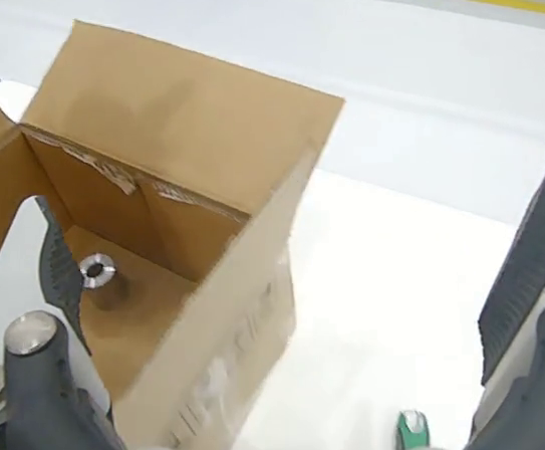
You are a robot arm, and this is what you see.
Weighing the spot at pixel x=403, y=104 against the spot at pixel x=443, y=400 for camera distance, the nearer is the spot at pixel x=443, y=400.
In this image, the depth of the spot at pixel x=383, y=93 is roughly 1.6 metres.
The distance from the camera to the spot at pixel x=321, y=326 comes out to 0.5 metres.
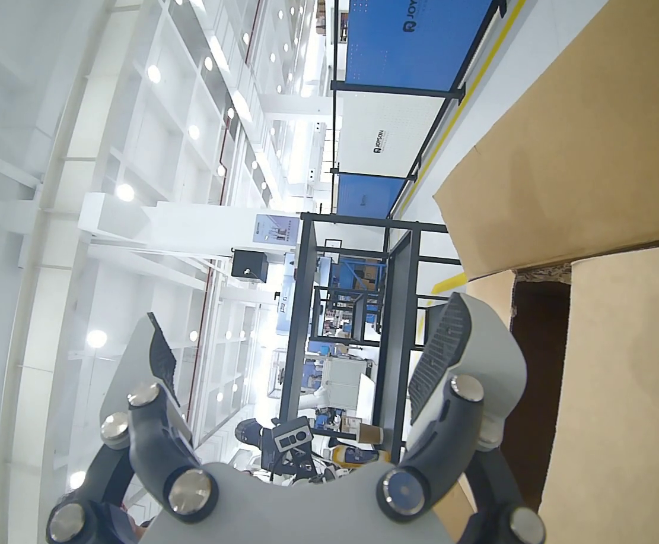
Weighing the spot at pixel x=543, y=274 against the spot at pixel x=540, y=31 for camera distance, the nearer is the spot at pixel x=543, y=274.
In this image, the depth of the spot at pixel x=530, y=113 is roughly 0.2 metres.
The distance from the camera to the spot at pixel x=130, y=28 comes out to 2.8 metres.
